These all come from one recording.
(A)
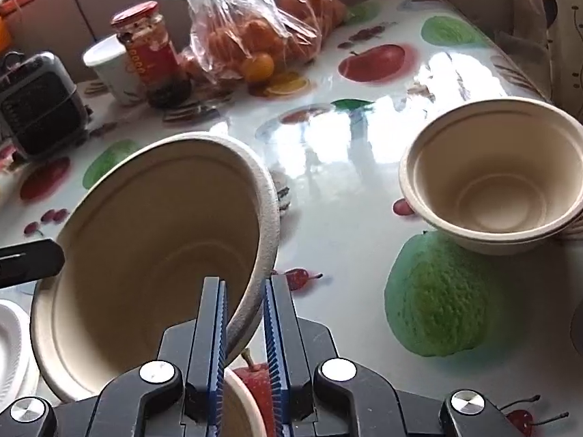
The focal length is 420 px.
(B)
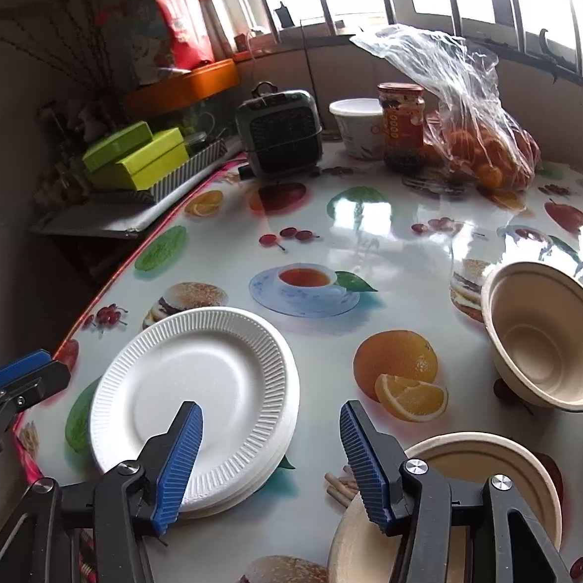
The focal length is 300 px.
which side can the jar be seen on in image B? right
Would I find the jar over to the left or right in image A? left
